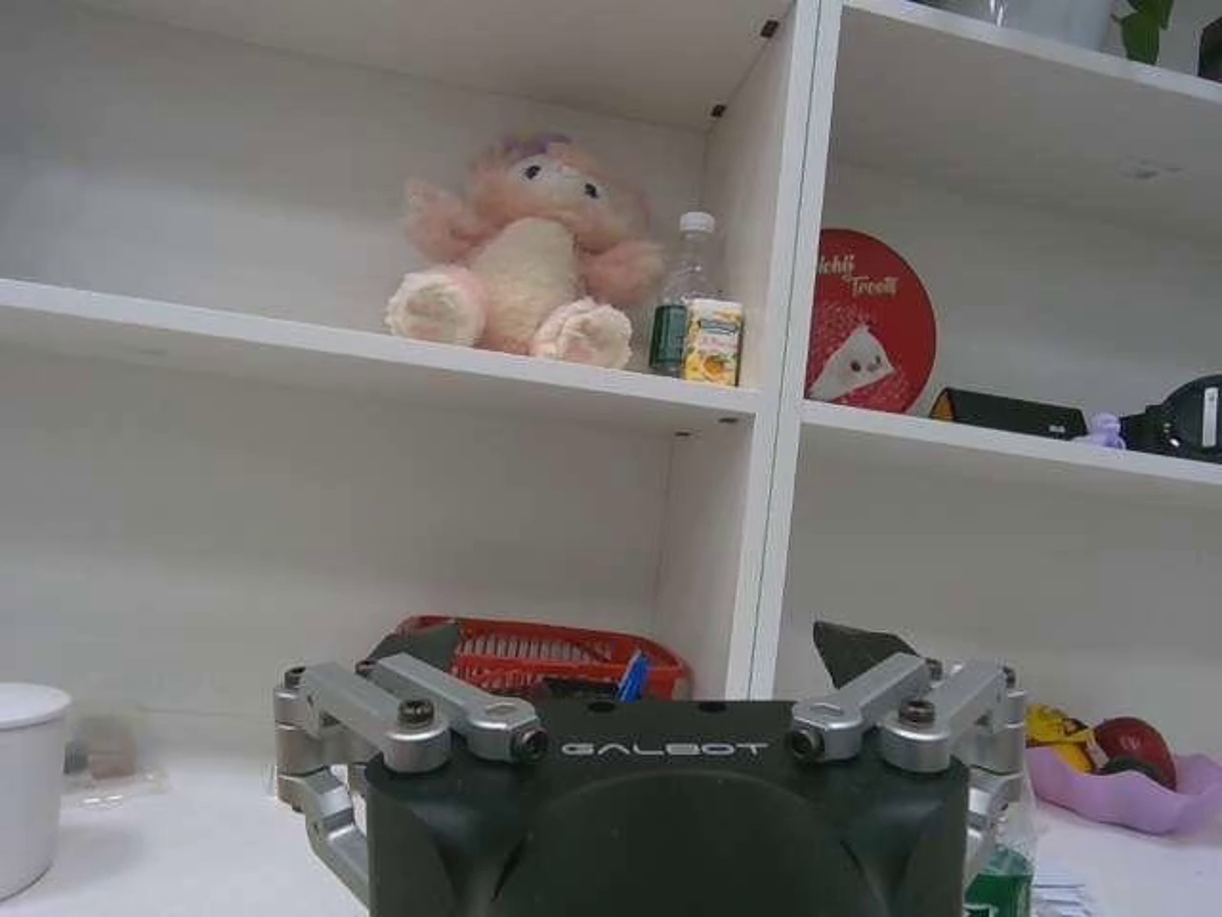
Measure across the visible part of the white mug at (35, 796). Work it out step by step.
Physical span ≈ 10.2 cm
Edge pixels: (35, 686), (35, 879)
Apparent span = 879 − 686 = 193 px
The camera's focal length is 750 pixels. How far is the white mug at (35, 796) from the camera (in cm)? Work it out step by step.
Distance from the camera = focal length × physical span / apparent span = 750 × 10.2 / 193 = 39.6 cm
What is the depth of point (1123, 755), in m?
0.734
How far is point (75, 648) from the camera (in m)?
0.701
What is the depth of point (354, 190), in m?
0.764
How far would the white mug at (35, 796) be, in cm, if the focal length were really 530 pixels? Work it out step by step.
Distance from the camera = focal length × physical span / apparent span = 530 × 10.2 / 193 = 28.0 cm
